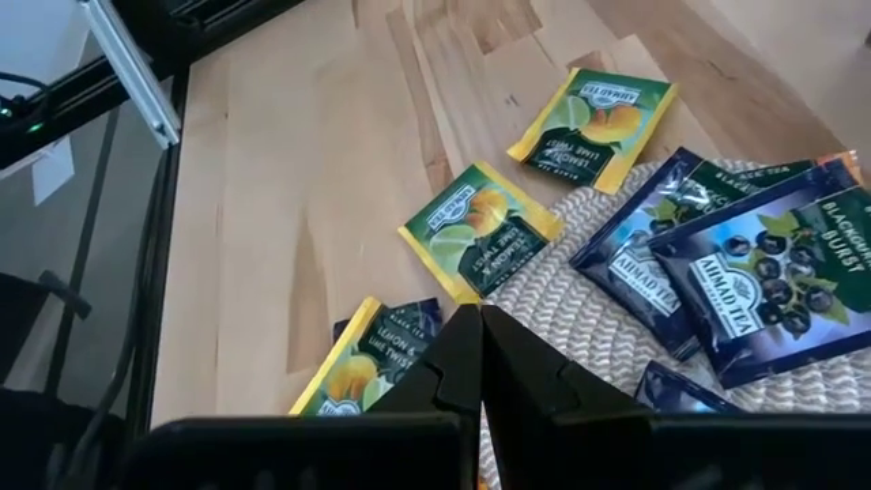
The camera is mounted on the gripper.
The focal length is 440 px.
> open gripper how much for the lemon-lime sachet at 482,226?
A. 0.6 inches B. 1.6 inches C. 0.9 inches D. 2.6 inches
D. 2.6 inches
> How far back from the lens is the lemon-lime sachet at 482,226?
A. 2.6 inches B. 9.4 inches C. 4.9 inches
B. 9.4 inches
